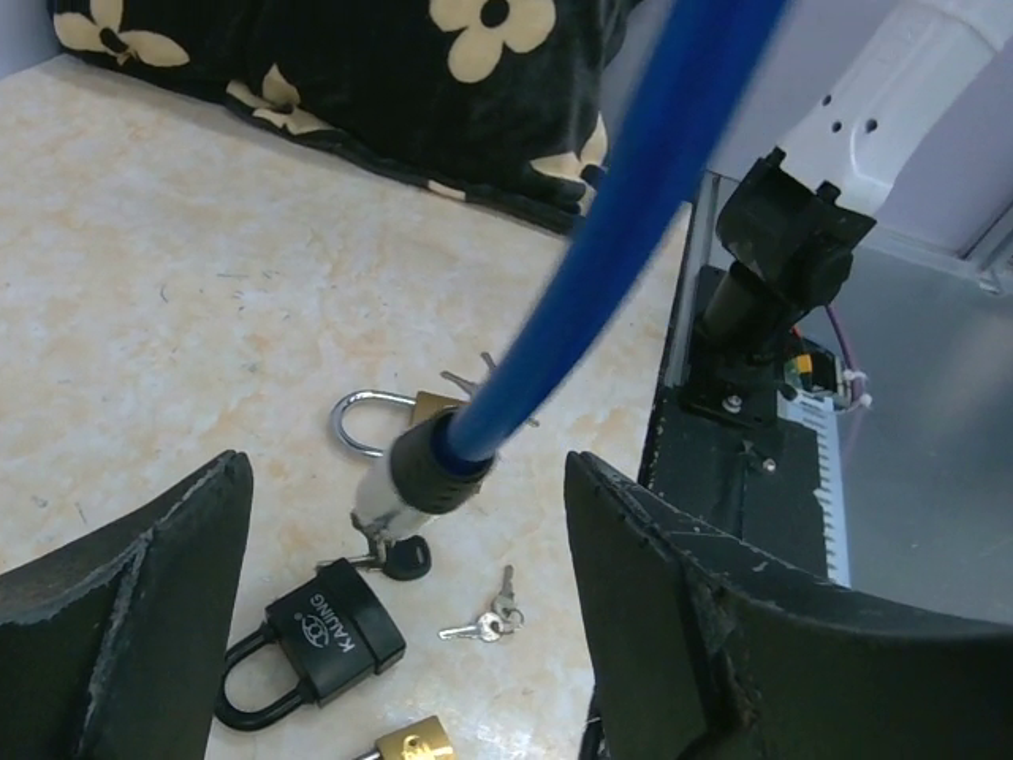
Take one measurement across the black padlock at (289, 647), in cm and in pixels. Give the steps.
Real span ~ 5.0 cm
Edges: (266, 614), (328, 701)
Span in the image = sqrt((328 - 266)**2 + (701 - 614)**2) = 107 px
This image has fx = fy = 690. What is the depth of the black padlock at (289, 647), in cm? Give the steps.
Distance = focal length * real span / span in the image = 690 * 5.0 / 107 = 32.2 cm
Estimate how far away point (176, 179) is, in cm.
61.5
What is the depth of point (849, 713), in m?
0.06
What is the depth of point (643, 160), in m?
0.08
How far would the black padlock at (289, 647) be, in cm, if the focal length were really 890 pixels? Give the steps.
Distance = focal length * real span / span in the image = 890 * 5.0 / 107 = 41.6 cm
